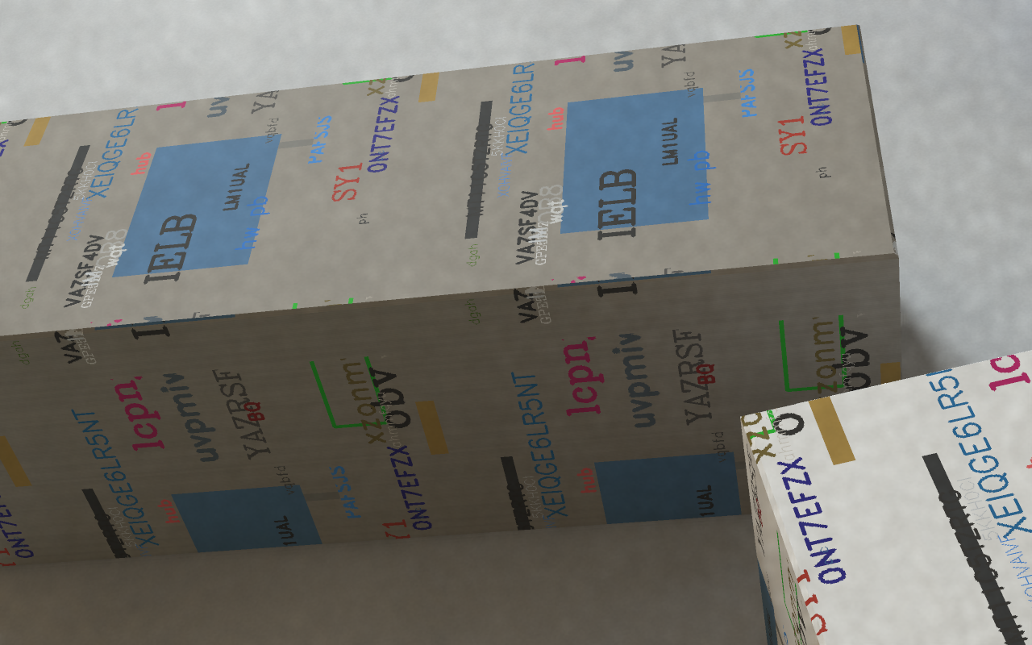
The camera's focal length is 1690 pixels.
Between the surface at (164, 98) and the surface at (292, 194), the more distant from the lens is the surface at (164, 98).
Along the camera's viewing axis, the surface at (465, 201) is 14 inches out.
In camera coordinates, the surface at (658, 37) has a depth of 20 inches.
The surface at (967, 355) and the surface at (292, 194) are 6 inches apart.
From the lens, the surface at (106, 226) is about 14 inches away.
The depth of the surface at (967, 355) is 15 inches.
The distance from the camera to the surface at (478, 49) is 21 inches.
